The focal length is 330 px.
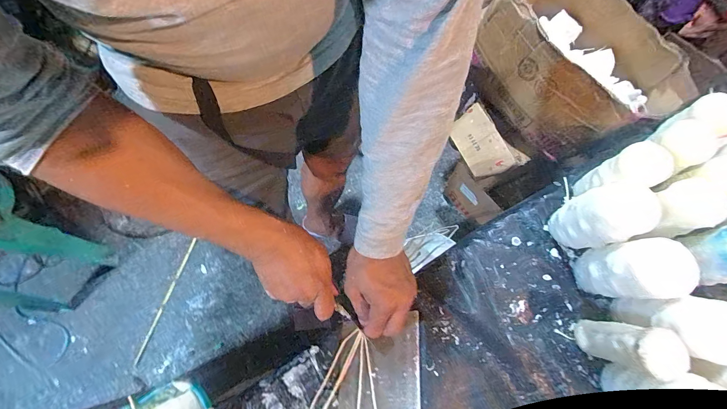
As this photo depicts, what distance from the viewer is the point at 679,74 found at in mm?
641

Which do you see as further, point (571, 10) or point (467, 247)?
point (571, 10)

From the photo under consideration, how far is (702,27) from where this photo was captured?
1.168 meters

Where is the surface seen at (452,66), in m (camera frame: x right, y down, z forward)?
(0.070, -0.109, 0.259)

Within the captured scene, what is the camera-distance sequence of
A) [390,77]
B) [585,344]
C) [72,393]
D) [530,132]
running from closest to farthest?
1. [390,77]
2. [585,344]
3. [530,132]
4. [72,393]

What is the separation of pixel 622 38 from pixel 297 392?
0.852 meters

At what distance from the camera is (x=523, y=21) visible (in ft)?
1.948

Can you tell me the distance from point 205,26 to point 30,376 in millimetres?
1375

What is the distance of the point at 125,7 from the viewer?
7.78 inches

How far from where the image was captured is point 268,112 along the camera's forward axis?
41.0 cm

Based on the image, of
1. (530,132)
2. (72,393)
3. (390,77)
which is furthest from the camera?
(72,393)

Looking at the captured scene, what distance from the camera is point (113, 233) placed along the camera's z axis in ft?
3.806

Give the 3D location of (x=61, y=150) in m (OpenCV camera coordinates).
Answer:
(-0.244, -0.044, 0.264)

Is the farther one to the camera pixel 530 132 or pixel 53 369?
pixel 53 369

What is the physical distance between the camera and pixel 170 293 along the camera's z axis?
1105mm

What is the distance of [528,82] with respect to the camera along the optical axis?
0.637 m

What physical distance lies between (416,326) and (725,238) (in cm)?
35.1

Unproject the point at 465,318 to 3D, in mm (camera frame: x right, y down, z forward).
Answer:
(130, 145, 418)

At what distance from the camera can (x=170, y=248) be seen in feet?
3.764

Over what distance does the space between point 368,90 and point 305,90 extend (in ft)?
0.424

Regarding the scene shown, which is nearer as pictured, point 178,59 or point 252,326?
point 178,59

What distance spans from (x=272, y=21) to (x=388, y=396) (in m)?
0.415

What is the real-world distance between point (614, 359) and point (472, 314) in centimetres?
15.2
